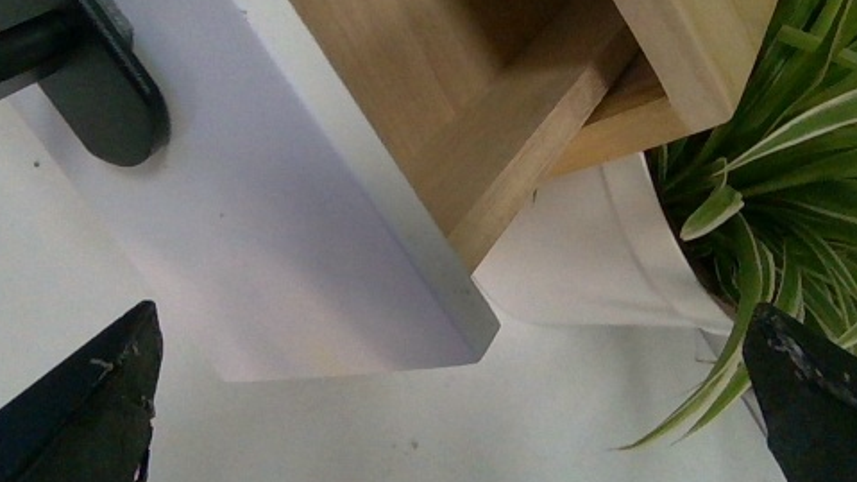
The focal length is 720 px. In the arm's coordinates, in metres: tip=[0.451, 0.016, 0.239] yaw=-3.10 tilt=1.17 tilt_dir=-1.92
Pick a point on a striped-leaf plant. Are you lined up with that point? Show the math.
Striped-leaf plant: at (829, 115)
Where the gripper would land if it went straight down: (430, 323)
Error right in the image ≈ 0.112 m
Error up in the image ≈ 0.068 m
Image right, in the arm's axes = (cos(yaw), sin(yaw)) = (cos(-3.10), sin(-3.10)) = (-0.999, -0.042)
Image up, in the arm's axes = (-sin(yaw), cos(yaw)) = (0.042, -0.999)
Move = error right × image right + error up × image up = 0.112 × (-0.999, -0.042) + 0.068 × (0.042, -0.999) = (-0.109, -0.073) m
New position = tip + move = (0.451, 0.016) + (-0.109, -0.073) = (0.342, -0.057) m
Distance to move = √((-0.109)² + (-0.073)²) = 0.131 m
Lined up (within 0.02 m)? 0.131 ≥ 0.02, so no
